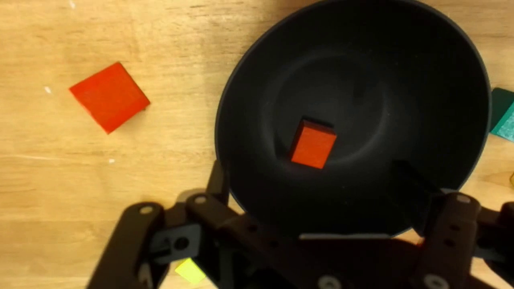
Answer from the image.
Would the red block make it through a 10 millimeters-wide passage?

No.

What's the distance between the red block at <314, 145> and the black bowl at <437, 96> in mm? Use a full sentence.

The distance of the red block from the black bowl is about 94 millimeters.

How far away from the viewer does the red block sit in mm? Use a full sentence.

The scene depth at the red block is 238 millimeters.

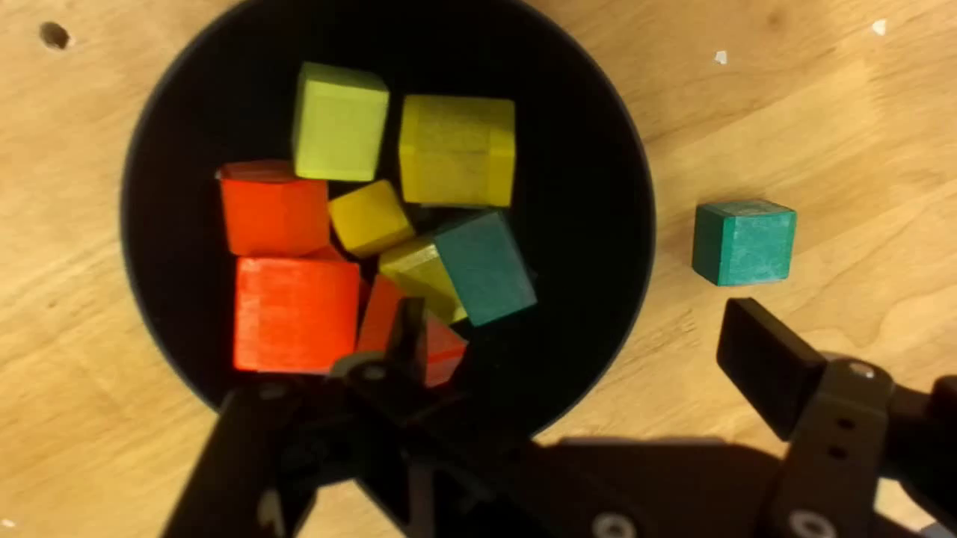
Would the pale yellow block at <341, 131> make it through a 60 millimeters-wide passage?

Yes.

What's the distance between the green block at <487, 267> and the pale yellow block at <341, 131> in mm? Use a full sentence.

The distance of the green block at <487, 267> from the pale yellow block at <341, 131> is about 71 millimeters.

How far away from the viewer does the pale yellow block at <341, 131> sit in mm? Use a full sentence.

The scene depth at the pale yellow block at <341, 131> is 188 millimeters.

